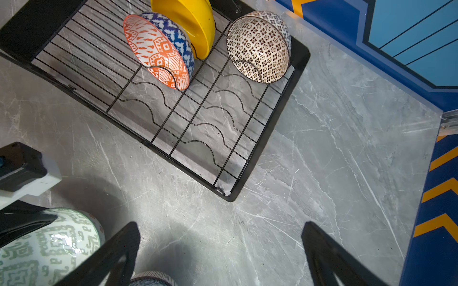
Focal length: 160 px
Is the yellow bowl located at <196, 11> or the pale green patterned bowl located at <45, 254> located farther from the gripper's fingertips? Format: JSON
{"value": "pale green patterned bowl"}
Should the orange-white geometric bowl located at <155, 51> go down or up in the frame in order to reach the pale green patterned bowl located at <45, 254>? Format: JSON
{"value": "down"}
To bring the orange-white geometric bowl located at <155, 51> to the pale green patterned bowl located at <45, 254>, is the motion to the right or to the left in the image? Format: JSON
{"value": "left"}
